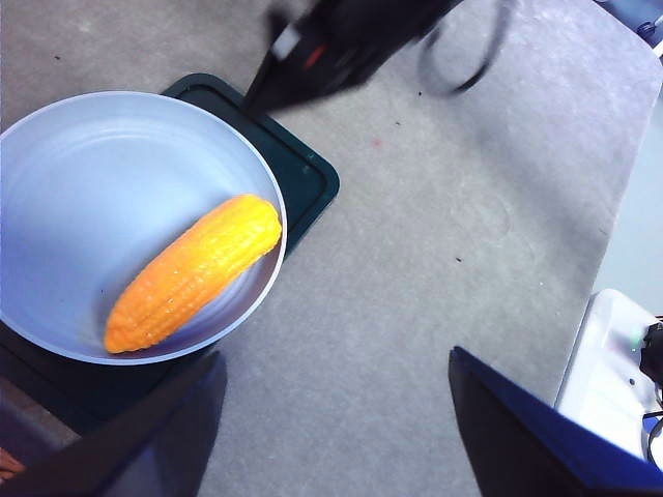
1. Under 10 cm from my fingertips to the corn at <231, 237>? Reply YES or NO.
NO
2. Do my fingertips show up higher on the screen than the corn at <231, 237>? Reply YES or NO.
NO
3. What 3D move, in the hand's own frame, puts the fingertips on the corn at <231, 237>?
left by 6.9 cm; down by 2.6 cm; forward by 17.6 cm
